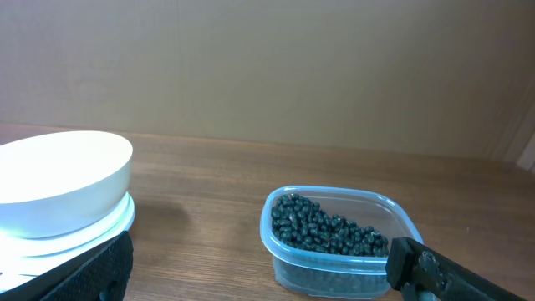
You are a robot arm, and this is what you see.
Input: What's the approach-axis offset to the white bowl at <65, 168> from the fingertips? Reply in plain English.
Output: Around 254 mm to go.
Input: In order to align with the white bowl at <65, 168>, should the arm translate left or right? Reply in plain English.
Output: Going by the photo, left.
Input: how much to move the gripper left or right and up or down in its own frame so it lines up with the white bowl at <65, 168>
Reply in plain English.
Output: Move the gripper 277 mm left and 106 mm down.
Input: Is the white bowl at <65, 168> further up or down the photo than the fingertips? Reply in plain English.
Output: In the photo, the white bowl at <65, 168> appears further up.
